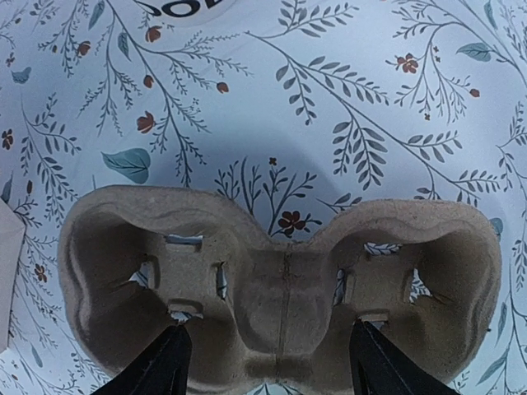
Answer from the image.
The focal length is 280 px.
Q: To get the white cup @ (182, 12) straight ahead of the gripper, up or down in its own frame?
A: up
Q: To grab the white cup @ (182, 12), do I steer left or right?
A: left
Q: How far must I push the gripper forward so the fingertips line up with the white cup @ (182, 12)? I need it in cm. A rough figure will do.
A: 8
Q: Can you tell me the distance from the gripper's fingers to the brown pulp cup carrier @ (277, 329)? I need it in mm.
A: 10
